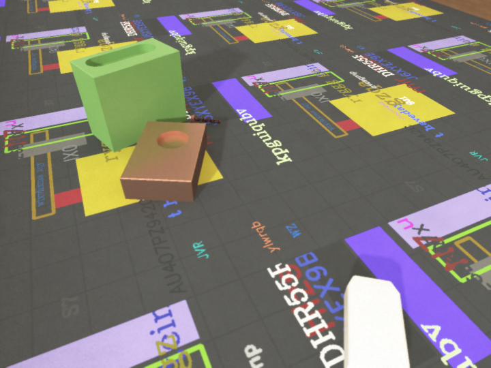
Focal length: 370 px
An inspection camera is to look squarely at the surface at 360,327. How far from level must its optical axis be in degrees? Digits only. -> 90
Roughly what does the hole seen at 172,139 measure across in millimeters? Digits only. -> 20
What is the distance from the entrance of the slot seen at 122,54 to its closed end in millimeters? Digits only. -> 6
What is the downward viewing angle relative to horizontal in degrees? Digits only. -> 41
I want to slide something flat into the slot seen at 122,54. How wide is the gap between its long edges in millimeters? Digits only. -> 16
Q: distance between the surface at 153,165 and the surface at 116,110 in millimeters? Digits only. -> 51
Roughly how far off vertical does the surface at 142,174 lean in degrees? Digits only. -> 90
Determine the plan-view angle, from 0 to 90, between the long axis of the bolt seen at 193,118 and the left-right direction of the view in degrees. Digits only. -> 11
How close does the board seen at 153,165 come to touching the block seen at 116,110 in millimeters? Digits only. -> 4
